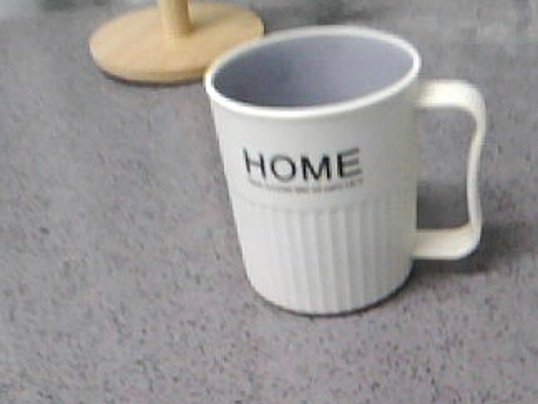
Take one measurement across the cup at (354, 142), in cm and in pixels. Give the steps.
Actual size ≈ 10.8 cm
Edges: (330, 27), (388, 295)
Size in pixels = sqrt((388 - 330)^2 + (295 - 27)^2) = 274 px
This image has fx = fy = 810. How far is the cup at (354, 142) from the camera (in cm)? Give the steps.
Depth = focal length * actual size / size in pixels = 810 * 10.8 / 274 = 31.9 cm
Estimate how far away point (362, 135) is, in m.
0.270
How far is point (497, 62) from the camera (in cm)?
50.5
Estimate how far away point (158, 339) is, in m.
0.323
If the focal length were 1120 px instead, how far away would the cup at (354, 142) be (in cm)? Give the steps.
Depth = focal length * actual size / size in pixels = 1120 * 10.8 / 274 = 44.1 cm
